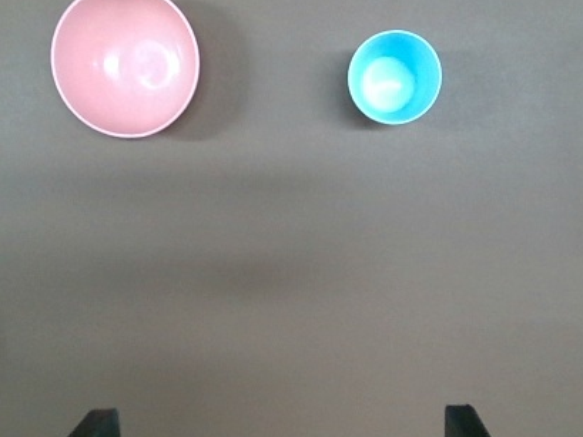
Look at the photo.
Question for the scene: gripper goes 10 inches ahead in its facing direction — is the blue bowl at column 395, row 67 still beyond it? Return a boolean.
True
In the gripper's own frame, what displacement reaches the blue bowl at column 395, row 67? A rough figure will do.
Right 3 inches, up 6 inches and forward 15 inches.
